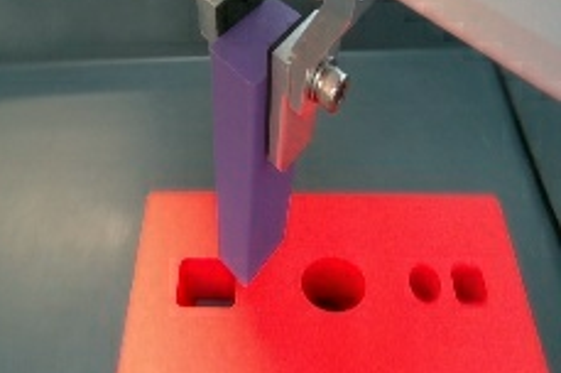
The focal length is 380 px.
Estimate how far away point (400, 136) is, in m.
0.33
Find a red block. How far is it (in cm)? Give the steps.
Position in the image: (400, 330)
Opposite edges: (123, 353), (540, 353)
Size in the image = 540 - 123 = 417 px
Actual size: about 22.5 cm
Distance = focal length * actual size / size in the image = 380 * 22.5 / 417 = 20.5 cm
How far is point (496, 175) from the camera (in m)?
0.31
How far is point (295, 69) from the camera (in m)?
0.12
